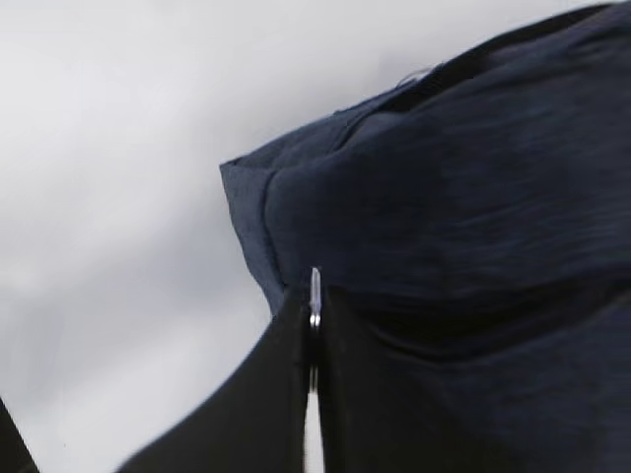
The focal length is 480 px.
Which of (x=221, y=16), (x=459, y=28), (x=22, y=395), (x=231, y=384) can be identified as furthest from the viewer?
(x=459, y=28)

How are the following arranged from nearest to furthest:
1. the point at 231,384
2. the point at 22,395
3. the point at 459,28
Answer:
the point at 231,384 → the point at 22,395 → the point at 459,28

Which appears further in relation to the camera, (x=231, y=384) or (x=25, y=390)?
(x=25, y=390)

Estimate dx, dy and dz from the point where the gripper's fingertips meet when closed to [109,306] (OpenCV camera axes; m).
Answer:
(-0.107, 0.021, 0.132)

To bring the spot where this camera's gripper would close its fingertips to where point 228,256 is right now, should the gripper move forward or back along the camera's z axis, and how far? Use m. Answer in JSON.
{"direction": "forward", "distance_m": 0.152}

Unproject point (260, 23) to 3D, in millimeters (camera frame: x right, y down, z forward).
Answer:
(-34, -117, 290)

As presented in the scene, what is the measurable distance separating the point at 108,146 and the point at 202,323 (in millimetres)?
108

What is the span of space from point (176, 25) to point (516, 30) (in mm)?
231

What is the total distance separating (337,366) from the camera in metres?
0.082

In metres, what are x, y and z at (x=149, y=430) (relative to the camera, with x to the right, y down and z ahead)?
(-0.088, 0.110, 0.254)

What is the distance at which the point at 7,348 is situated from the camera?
238 millimetres

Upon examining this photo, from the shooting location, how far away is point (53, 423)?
24.1cm

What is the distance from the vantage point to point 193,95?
0.275m

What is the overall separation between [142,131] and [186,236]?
2.43 inches

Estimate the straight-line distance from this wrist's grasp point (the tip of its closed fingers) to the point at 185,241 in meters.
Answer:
0.163

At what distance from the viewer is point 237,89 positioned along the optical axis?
0.283 metres

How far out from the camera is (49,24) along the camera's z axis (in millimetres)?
256

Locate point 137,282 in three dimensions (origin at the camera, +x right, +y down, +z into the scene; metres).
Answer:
(-0.096, 0.034, 0.258)

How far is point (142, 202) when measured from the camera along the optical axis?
262mm

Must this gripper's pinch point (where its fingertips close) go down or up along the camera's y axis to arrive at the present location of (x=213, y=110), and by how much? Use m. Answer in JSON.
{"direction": "up", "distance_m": 0.087}

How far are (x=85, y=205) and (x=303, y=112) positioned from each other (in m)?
0.132

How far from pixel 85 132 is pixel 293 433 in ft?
0.782

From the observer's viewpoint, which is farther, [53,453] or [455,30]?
[455,30]

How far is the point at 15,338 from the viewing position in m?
0.239

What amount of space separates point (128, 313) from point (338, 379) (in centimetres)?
20.6

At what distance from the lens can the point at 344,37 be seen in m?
0.307

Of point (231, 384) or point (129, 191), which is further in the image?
point (129, 191)
